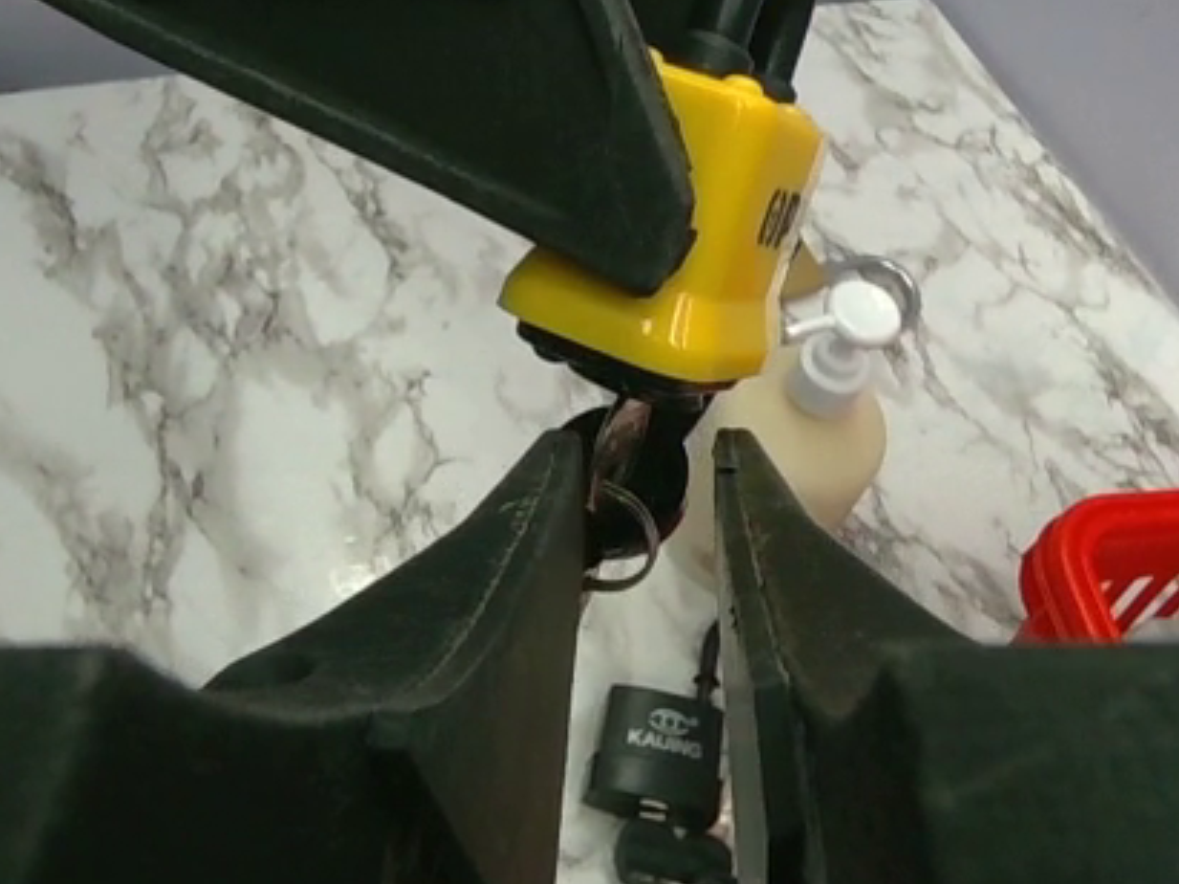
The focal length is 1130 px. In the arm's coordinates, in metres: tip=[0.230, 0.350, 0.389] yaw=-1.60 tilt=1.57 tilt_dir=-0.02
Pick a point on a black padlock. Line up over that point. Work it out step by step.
Black padlock: pixel (658, 747)
Going straight down, the gripper lands at: (647, 459)
Gap right in the picture ≈ 0.078 m
Gap up in the picture ≈ 0.083 m (measured parallel to the ground, though from here the point appears below the landing spot)
Picture right, in the arm's axes = (cos(yaw), sin(yaw)) = (cos(-1.60), sin(-1.60)) = (-0.029, -1.000)
Picture up, in the arm's axes = (-sin(yaw), cos(yaw)) = (1.000, -0.029)
Move = gap right * picture right + gap up * picture up = 0.078 * (-0.029, -1.000) + 0.083 * (1.000, -0.029) = (0.081, -0.080) m
New position = tip + move = (0.230, 0.350) + (0.081, -0.080) = (0.311, 0.270) m
Distance to move = sqrt(0.081^2 + (-0.080)^2) = 0.114 m
Already lined up (within 0.02 m)? 0.114 >= 0.02, so no
